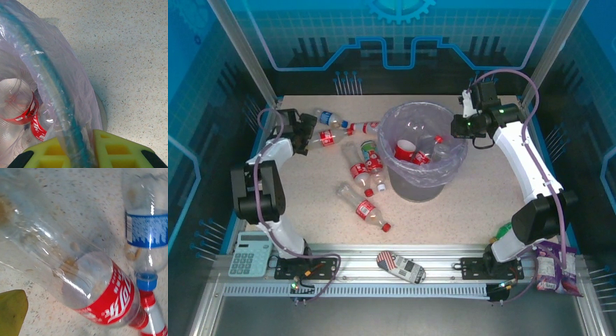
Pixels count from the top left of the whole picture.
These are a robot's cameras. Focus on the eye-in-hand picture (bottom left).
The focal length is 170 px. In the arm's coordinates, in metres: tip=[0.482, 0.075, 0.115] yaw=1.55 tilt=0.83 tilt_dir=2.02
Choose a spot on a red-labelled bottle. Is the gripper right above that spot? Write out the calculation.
Red-labelled bottle: at (106, 296)
Spot straight below the gripper: (40, 263)
Offset right in the image: about 0.032 m
Offset up in the image: about -0.022 m
Image right, in the arm's axes = (cos(yaw), sin(yaw)) = (cos(1.55), sin(1.55)) = (0.021, 1.000)
Image up, in the arm's axes = (-sin(yaw), cos(yaw)) = (-1.000, 0.021)
Move = offset right * image right + offset up * image up = 0.032 * (0.021, 1.000) + (-0.022) * (-1.000, 0.021) = (0.023, 0.032) m
Target = tip + move = (0.482, 0.075) + (0.023, 0.032) = (0.505, 0.107) m
Distance to move = sqrt(0.023^2 + 0.032^2) = 0.039 m
Lined up (within 0.02 m)? 0.039 >= 0.02, so no
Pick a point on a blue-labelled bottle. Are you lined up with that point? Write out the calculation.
Blue-labelled bottle: at (148, 228)
Spot straight below the gripper: (40, 263)
Offset right in the image: about 0.111 m
Offset up in the image: about 0.033 m
Image right, in the arm's axes = (cos(yaw), sin(yaw)) = (cos(1.55), sin(1.55)) = (0.021, 1.000)
Image up, in the arm's axes = (-sin(yaw), cos(yaw)) = (-1.000, 0.021)
Move = offset right * image right + offset up * image up = 0.111 * (0.021, 1.000) + 0.033 * (-1.000, 0.021) = (-0.031, 0.112) m
Target = tip + move = (0.482, 0.075) + (-0.031, 0.112) = (0.451, 0.187) m
Distance to move = sqrt((-0.031)^2 + 0.112^2) = 0.116 m
Lined up (within 0.02 m)? 0.116 >= 0.02, so no
